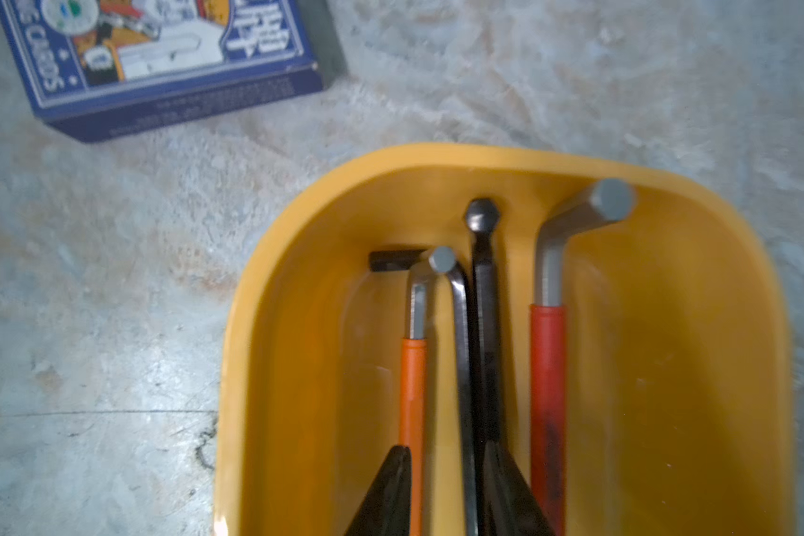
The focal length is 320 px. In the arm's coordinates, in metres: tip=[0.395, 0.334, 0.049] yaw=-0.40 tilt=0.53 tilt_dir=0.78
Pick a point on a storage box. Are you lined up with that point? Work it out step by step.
Storage box: pixel (123, 65)
Going straight down, the gripper lands at: (422, 417)
Error right in the image ≈ -0.109 m
Error up in the image ≈ 0.121 m
Image right, in the arm's axes = (cos(yaw), sin(yaw)) = (cos(-0.40), sin(-0.40)) = (0.921, -0.389)
Image up, in the arm's axes = (-sin(yaw), cos(yaw)) = (0.389, 0.921)
Move = error right × image right + error up × image up = -0.109 × (0.921, -0.389) + 0.121 × (0.389, 0.921) = (-0.053, 0.154) m
New position = tip + move = (0.395, 0.334) + (-0.053, 0.154) = (0.342, 0.488) m
Distance to move = √((-0.053)² + 0.154²) = 0.163 m
Lined up (within 0.02 m)? 0.163 ≥ 0.02, so no
